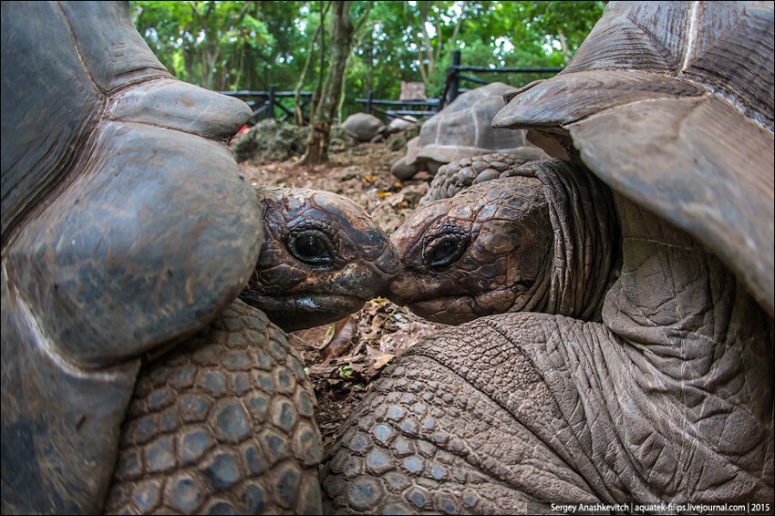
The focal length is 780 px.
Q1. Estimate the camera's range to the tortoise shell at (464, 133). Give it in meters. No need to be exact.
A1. The camera is 3.69 meters from the tortoise shell at (464, 133).

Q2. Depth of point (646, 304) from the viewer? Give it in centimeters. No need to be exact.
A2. It's roughly 134 centimeters from the lens.

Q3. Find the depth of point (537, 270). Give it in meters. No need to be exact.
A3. It's about 1.57 meters away.

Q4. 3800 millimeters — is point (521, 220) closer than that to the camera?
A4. yes

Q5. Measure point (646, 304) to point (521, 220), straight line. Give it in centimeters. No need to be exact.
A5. Somewhere around 32 centimeters.

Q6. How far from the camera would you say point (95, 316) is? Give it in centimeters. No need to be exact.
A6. 109 centimeters, roughly.

